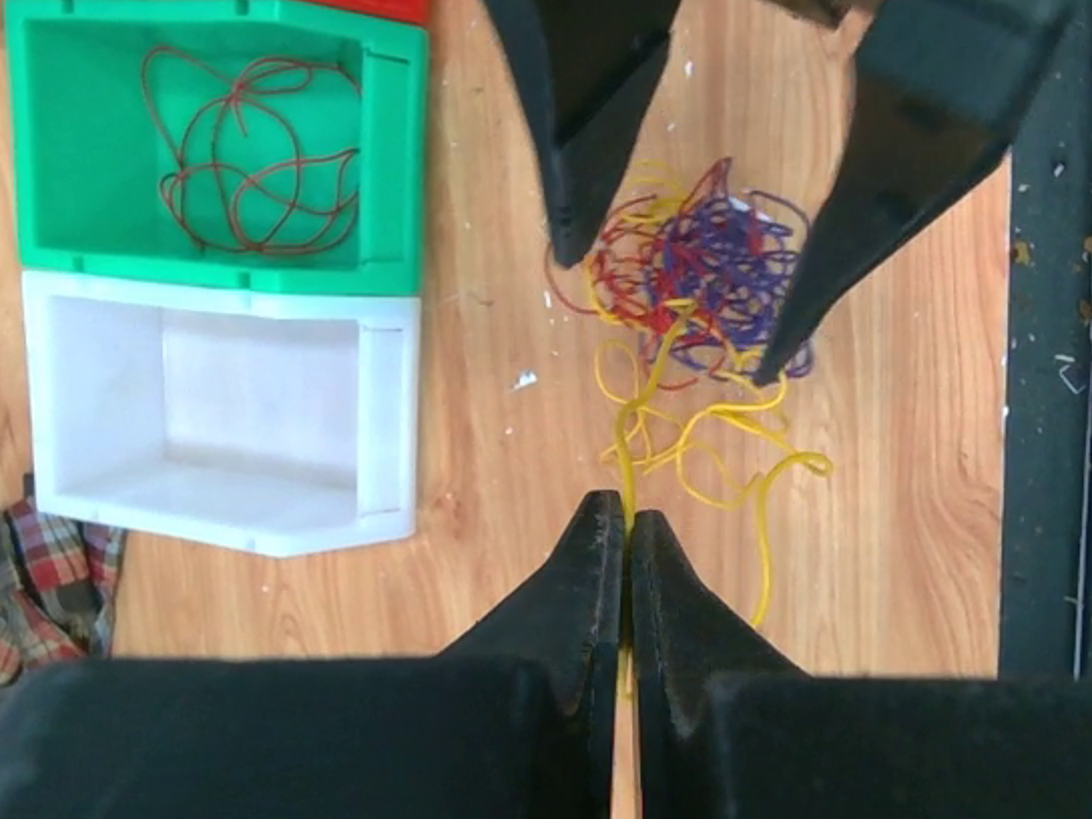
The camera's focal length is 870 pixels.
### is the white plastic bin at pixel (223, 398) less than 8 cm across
No.

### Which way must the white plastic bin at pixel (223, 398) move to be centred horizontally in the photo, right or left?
right

